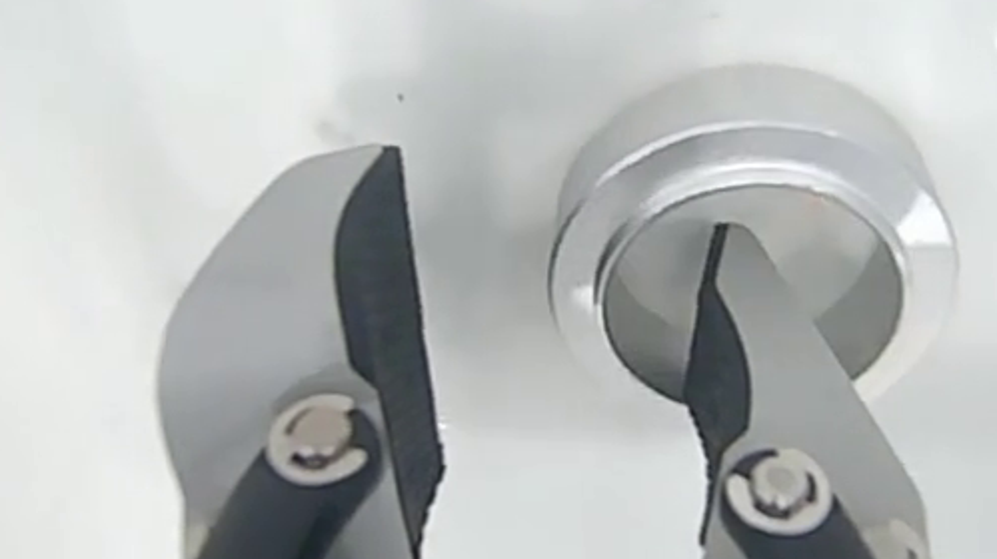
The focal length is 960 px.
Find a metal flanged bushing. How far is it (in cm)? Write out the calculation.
Location: (790, 156)
Edge pixels: (557, 235), (950, 227)
Size in the image = √((950 − 557)² + (235 − 227)²) = 393 px
Real size ≈ 4.7 cm
Depth = focal length × real size ÷ size in the image = 960 × 4.7 ÷ 393 = 11.5 cm
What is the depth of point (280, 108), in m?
0.12
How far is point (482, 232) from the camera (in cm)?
12.8
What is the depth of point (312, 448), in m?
0.09
